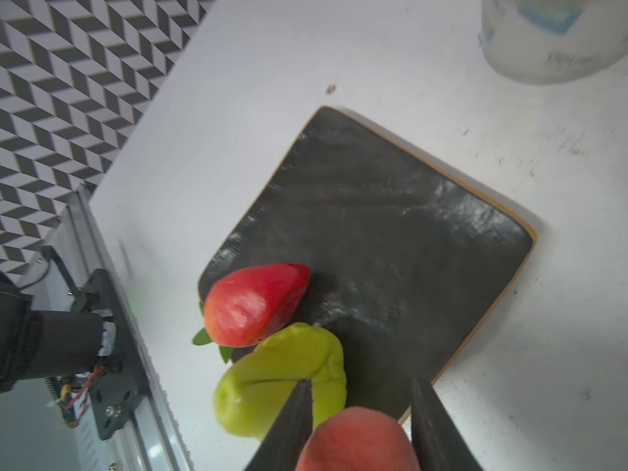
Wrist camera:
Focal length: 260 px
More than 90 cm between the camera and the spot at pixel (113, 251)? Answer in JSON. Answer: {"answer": false}
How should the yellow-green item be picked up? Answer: Gently, around its sides
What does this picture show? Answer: A gripper's fingers and a reddish rounded item are at the bottom edge, near a dark square board with a red and a yellow-green fruit-like item on a white table.
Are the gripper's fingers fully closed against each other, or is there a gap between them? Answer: There is a gap between the fingers, so the gripper is not fully closed.
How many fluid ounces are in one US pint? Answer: There are 16 US fluid ounces in one US pint.
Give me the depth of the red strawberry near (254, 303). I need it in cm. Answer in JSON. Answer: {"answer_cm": 17.0}
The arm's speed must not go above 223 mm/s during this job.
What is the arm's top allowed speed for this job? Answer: The top allowed speed is 223 mm/s.
